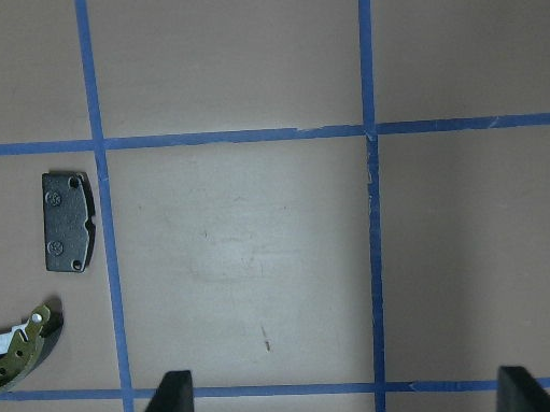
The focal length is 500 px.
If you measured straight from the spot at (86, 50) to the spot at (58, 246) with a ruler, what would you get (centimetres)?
17.6
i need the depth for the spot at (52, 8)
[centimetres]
43.7
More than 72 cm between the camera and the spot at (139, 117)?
No
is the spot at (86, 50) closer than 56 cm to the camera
Yes
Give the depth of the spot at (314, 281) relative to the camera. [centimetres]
45.4
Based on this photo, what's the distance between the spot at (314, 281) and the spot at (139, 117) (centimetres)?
21.3
